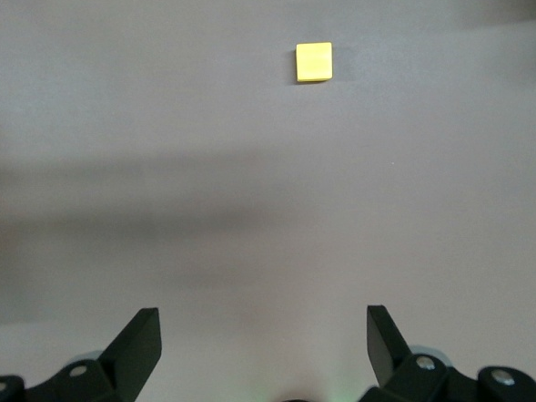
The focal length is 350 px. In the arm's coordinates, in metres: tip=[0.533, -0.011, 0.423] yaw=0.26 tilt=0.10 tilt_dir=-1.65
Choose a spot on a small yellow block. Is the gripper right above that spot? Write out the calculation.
Small yellow block: at (314, 56)
Going straight down, the gripper lands at: (286, 166)
Offset right in the picture ≈ 0.042 m
Offset up in the picture ≈ 0.167 m
Picture right, in the arm's axes = (cos(yaw), sin(yaw)) = (cos(0.26), sin(0.26)) = (0.966, 0.257)
Picture up, in the arm's axes = (-sin(yaw), cos(yaw)) = (-0.257, 0.966)
Move = offset right × picture right + offset up × picture up = 0.042 × (0.966, 0.257) + 0.167 × (-0.257, 0.966) = (-0.002, 0.172) m
Goal = tip + move = (0.533, -0.011) + (-0.002, 0.172) = (0.531, 0.161) m
Distance to move = √((-0.002)² + 0.172²) = 0.172 m
Lined up (within 0.02 m)? 0.172 ≥ 0.02, so no
